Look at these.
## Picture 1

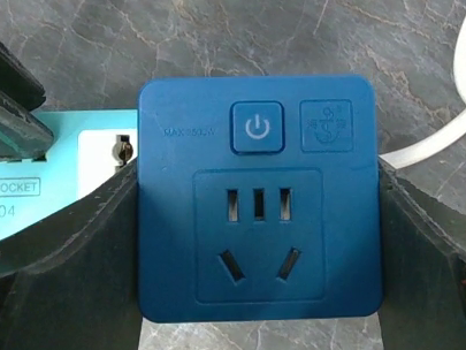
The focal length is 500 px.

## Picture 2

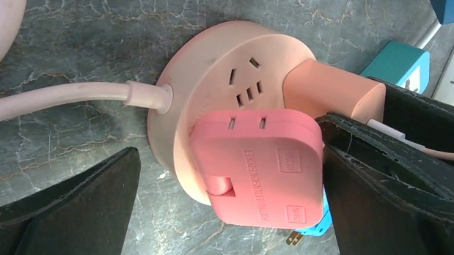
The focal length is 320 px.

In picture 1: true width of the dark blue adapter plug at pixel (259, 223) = 5.7 cm.
